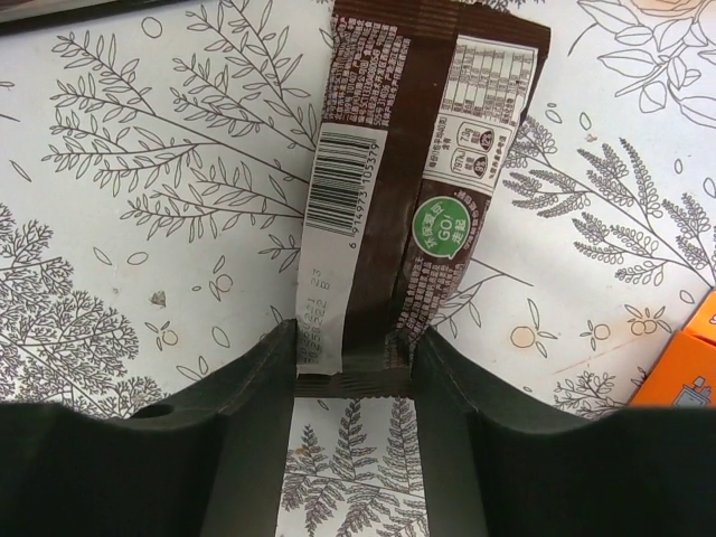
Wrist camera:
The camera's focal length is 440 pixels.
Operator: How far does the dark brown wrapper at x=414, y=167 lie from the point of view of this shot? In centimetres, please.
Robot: 12.7
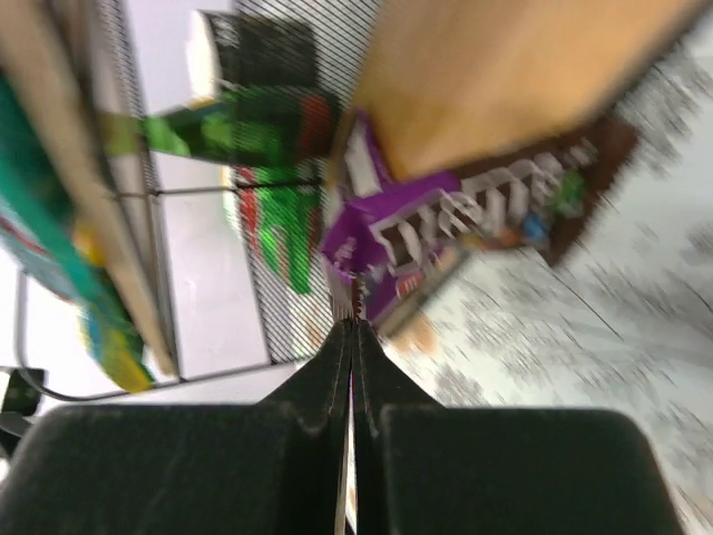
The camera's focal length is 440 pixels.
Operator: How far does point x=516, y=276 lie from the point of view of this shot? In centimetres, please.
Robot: 20.6
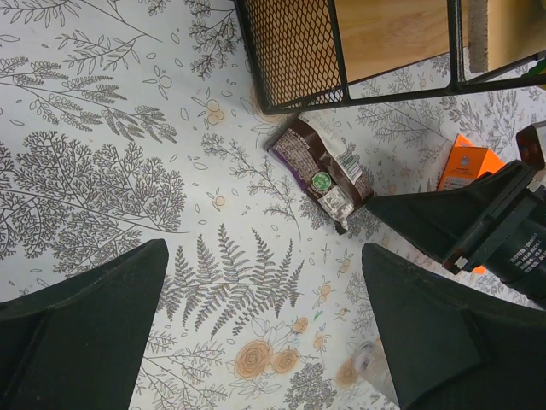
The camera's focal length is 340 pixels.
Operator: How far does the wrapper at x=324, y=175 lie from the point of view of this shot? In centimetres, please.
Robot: 29.4
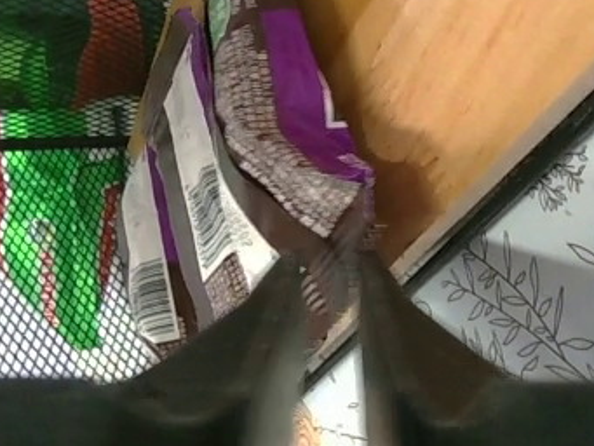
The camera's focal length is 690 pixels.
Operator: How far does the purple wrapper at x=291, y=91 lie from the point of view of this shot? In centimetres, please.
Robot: 16.1
